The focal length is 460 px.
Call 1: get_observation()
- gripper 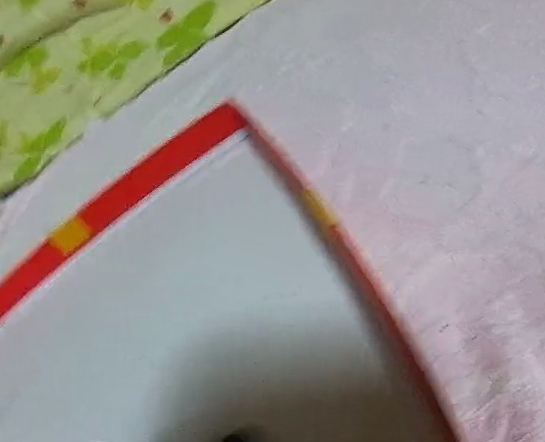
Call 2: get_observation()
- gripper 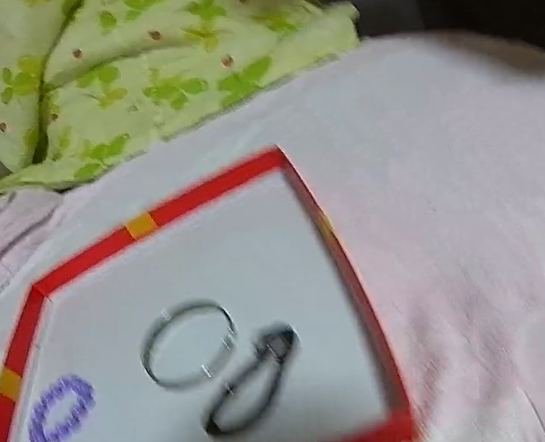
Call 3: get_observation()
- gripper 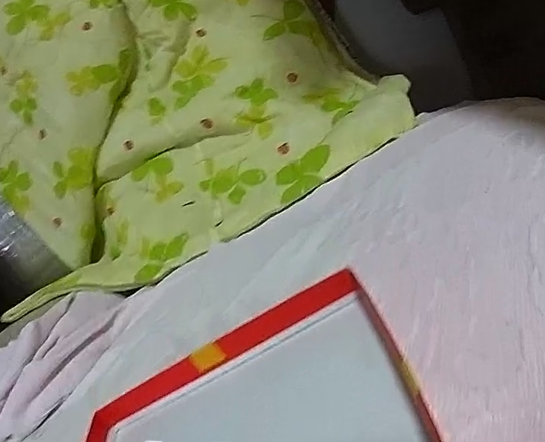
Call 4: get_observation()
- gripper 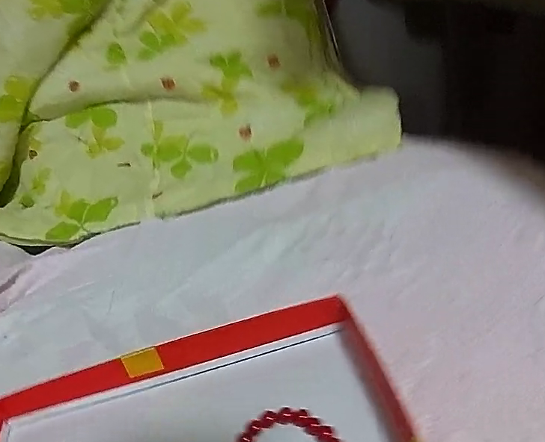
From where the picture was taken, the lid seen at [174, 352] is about twenty-eight centimetres away.
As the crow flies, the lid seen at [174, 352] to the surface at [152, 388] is three centimetres.
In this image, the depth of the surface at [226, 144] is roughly sixty-five centimetres.
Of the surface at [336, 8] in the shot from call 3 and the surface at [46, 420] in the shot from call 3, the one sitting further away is the surface at [336, 8] in the shot from call 3.
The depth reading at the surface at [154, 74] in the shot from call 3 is eighty-four centimetres.
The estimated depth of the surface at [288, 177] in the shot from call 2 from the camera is thirty-eight centimetres.
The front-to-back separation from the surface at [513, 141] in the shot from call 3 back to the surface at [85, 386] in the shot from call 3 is ten centimetres.
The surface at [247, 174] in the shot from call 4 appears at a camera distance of fifty-six centimetres.
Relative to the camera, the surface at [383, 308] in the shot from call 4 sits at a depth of thirty-two centimetres.
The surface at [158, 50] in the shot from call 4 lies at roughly seventy centimetres from the camera.
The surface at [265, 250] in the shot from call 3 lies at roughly fifty-four centimetres from the camera.
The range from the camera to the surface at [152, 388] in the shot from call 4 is twenty-eight centimetres.
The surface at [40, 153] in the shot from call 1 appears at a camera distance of fifty-seven centimetres.
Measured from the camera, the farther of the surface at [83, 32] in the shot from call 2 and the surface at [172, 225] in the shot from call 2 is the surface at [83, 32] in the shot from call 2.
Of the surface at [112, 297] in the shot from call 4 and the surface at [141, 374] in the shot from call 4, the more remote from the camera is the surface at [112, 297] in the shot from call 4.
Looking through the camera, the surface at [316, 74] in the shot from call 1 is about thirty-one centimetres away.
